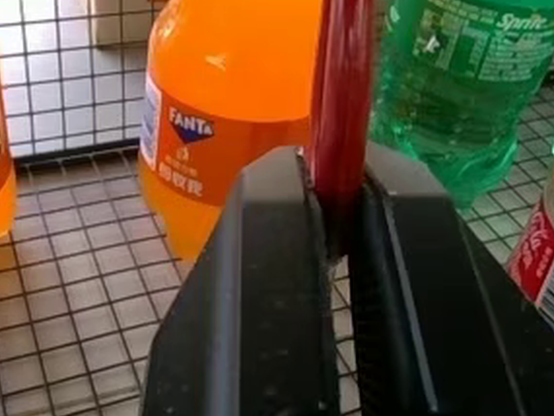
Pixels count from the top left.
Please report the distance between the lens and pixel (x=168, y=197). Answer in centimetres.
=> 26.9
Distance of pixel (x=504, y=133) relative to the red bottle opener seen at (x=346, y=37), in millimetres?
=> 227
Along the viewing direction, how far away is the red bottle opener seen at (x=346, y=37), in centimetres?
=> 7.2
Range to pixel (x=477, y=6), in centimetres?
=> 24.7
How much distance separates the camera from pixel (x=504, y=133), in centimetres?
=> 28.5
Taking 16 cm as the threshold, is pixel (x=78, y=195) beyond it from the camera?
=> yes
